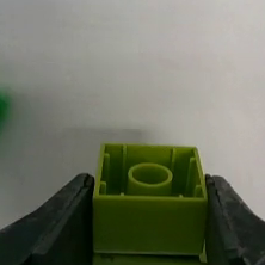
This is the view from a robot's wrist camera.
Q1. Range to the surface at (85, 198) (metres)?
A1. Approximately 0.126 m

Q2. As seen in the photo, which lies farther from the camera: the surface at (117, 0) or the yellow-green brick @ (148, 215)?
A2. The surface at (117, 0)

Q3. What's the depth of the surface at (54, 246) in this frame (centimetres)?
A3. Approximately 9.4 cm

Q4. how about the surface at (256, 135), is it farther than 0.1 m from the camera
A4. Yes

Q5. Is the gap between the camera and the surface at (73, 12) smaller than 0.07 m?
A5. No

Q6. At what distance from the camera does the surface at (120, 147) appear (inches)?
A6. Approximately 5.9 in

